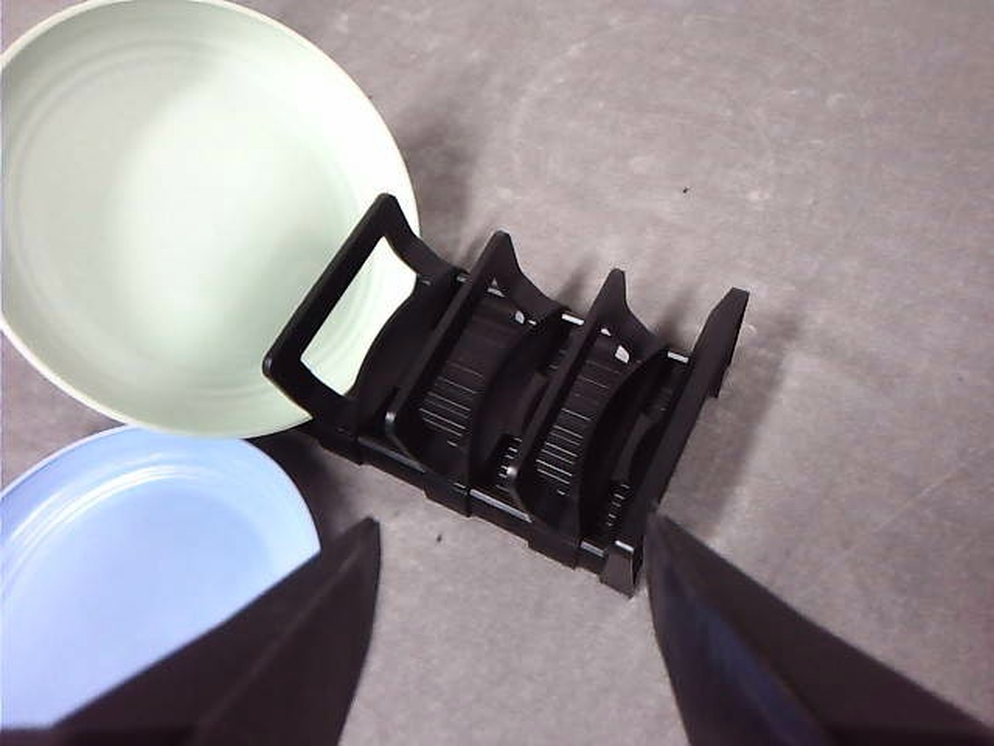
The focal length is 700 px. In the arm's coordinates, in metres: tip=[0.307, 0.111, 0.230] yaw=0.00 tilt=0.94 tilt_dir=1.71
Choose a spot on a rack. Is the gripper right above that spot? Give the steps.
Rack: at (513, 412)
Spot straight below the gripper: (599, 697)
Error right in the picture ≈ -0.032 m
Error up in the picture ≈ 0.123 m
Picture right, in the arm's axes = (cos(yaw), sin(yaw)) = (cos(0.00), sin(0.00)) = (1.000, 0.000)
Picture up, in the arm's axes = (-sin(yaw), cos(yaw)) = (0.000, 1.000)
Move = error right × picture right + error up × picture up = -0.032 × (1.000, 0.000) + 0.123 × (0.000, 1.000) = (-0.032, 0.123) m
New position = tip + move = (0.307, 0.111) + (-0.032, 0.123) = (0.275, 0.234) m
Length of the move = √((-0.032)² + 0.123²) = 0.127 m
Lined up (within 0.02 m)? 0.127 ≥ 0.02, so no
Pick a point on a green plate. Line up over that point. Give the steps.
Green plate: at (171, 210)
Spot straight below the gripper: (599, 697)
Error right in the picture ≈ -0.177 m
Error up in the picture ≈ 0.195 m
Picture right, in the arm's axes = (cos(yaw), sin(yaw)) = (cos(0.00), sin(0.00)) = (1.000, 0.000)
Picture up, in the arm's axes = (-sin(yaw), cos(yaw)) = (0.000, 1.000)
Move = error right × picture right + error up × picture up = -0.177 × (1.000, 0.000) + 0.195 × (0.000, 1.000) = (-0.177, 0.195) m
New position = tip + move = (0.307, 0.111) + (-0.177, 0.195) = (0.130, 0.306) m
Length of the move = √((-0.177)² + 0.195²) = 0.263 m
Lined up already (within 0.02 m)? 0.263 ≥ 0.02, so no
